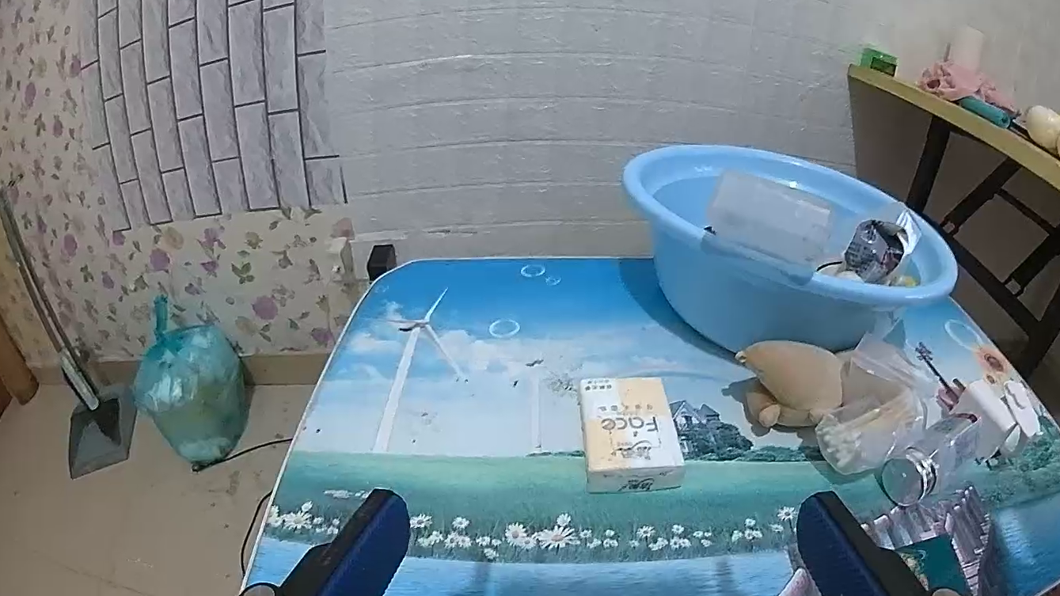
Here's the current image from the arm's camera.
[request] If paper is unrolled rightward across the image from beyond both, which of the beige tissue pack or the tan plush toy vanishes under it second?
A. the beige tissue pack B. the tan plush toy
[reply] B.
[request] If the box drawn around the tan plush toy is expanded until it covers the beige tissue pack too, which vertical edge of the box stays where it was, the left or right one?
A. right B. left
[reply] A.
